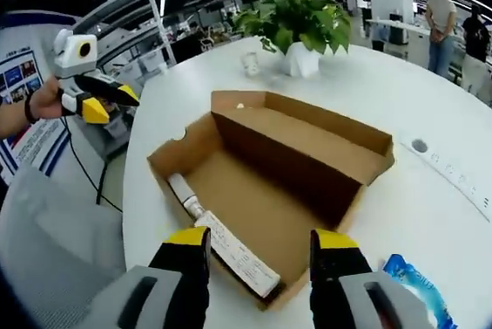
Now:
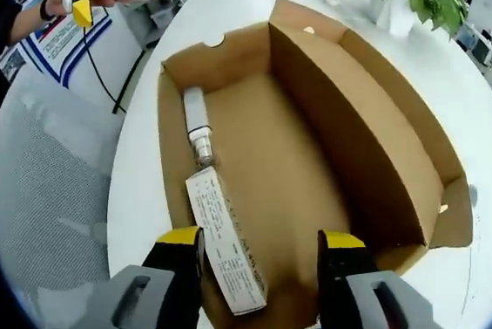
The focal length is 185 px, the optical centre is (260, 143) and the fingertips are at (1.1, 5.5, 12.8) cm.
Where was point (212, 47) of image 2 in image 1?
[180, 140]
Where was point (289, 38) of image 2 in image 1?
[229, 118]
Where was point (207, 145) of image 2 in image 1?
[199, 207]
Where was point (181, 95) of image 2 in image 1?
[167, 181]
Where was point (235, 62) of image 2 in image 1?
[199, 146]
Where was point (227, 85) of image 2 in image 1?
[198, 165]
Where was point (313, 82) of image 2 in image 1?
[256, 141]
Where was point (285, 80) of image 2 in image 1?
[237, 148]
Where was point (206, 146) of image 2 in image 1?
[198, 208]
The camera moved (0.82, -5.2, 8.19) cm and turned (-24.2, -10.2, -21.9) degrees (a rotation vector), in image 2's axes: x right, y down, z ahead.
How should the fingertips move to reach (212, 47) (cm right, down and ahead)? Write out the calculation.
Same point in image 1: (180, 140)
Lens distortion: large, but it has little effect on this depth
Without the rotation = (180, 140) rotated by (24.2, 10.2, 21.9) degrees = (231, 34)
Parallax in x = 231 − 212 = 19 px
Pixels from centre = 231 − 260 = -29 px
Depth = (focal length × move right − pixels from centre × move ahead) ÷ parallax = (185 × 0.82 − (-29) × 8.19) ÷ 19 = (151.7 − (-237.51)) ÷ 19 = 389.21 ÷ 19 = 20.5 cm
Right of the camera ≈ -6.1 cm
Down from the camera ≈ -12.1 cm
From the fingertips = (right, down, depth) − fingertips = (-6.1, -12.1, 20.5) − (1.1, 5.5, 12.8) = (-7.2, -17.6, 7.7) cm
Between the fingers? no
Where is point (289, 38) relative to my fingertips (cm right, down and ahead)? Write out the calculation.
Same point in image 1: (229, 118)
Lens distortion: too large to triangulate
Estimated depth ≈ 18.3 cm
Right of the camera ≈ 3.3 cm
Down from the camera ≈ -11.8 cm
From the fingertips = (right, down, depth) − fingertips = (3.3, -11.8, 18.3) − (1.1, 5.5, 12.8) = (2.2, -17.3, 5.5) cm
Between the fingers? no
